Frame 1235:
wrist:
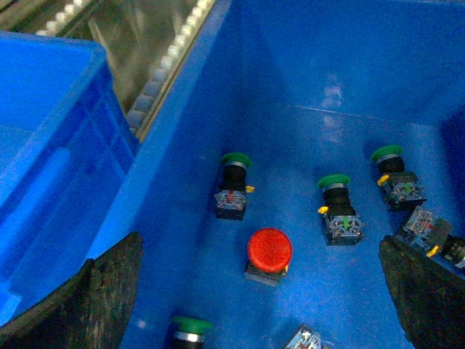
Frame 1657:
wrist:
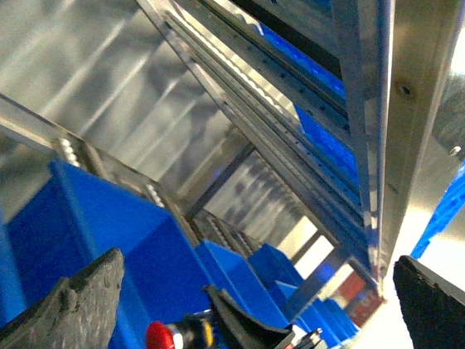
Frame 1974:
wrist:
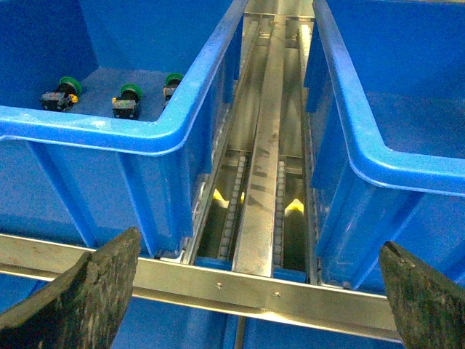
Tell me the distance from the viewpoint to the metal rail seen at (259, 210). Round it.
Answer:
33 centimetres
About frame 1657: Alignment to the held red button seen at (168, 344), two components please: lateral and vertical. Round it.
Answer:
Left: 6 centimetres and down: 19 centimetres
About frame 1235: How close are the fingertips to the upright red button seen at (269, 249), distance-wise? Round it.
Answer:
16 centimetres
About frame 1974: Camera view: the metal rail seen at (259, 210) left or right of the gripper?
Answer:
Right
